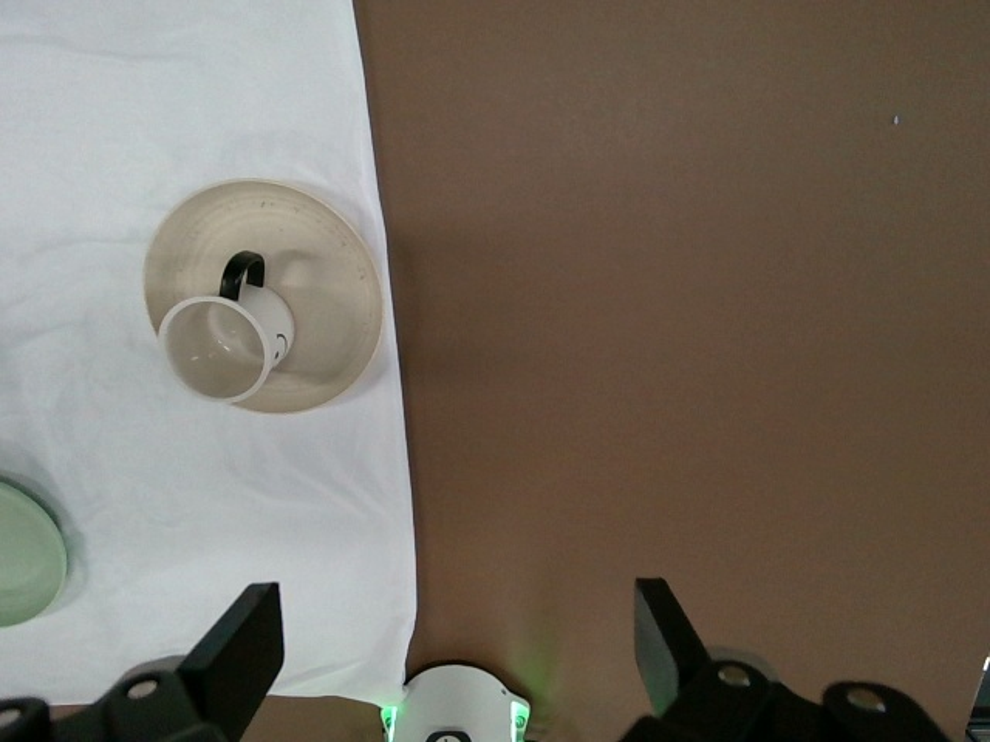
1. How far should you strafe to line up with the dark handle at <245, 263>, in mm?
Maybe 208mm left.
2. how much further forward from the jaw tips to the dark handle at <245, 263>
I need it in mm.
About 375mm along the axis.
